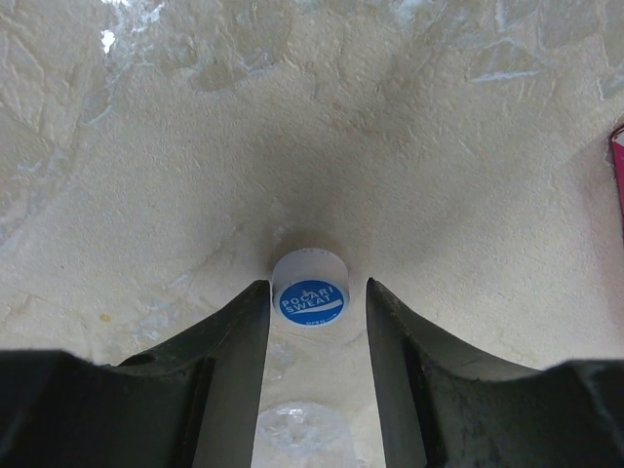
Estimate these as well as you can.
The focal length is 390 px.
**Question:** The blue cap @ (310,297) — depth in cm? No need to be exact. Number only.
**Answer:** 14

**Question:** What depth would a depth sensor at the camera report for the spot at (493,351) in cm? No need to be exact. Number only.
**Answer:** 20

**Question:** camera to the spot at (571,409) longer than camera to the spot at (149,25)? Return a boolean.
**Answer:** false

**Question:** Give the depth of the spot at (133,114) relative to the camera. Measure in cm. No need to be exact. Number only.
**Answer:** 11

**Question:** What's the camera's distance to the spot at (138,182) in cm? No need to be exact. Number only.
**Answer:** 13

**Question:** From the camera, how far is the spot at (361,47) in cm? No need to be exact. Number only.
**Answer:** 11

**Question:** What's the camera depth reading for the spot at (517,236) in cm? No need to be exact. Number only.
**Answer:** 15

